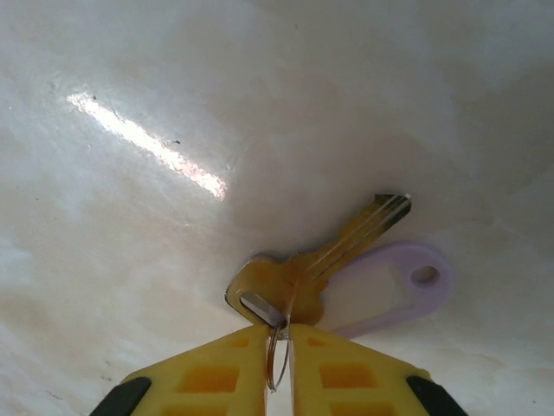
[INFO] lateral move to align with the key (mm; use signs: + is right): -2
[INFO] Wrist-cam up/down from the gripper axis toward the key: up
